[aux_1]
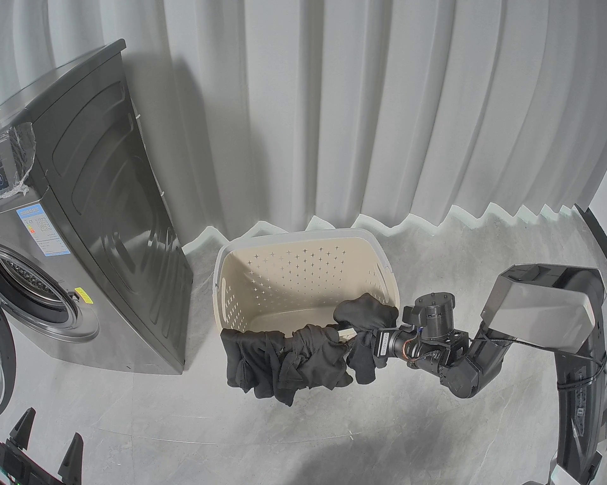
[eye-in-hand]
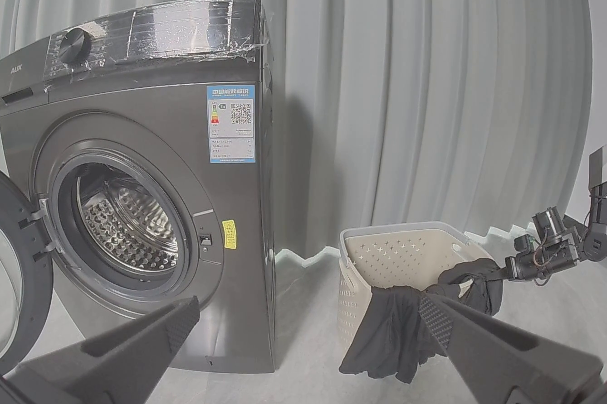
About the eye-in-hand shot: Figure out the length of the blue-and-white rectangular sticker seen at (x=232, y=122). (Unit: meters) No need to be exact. about 0.11 meters
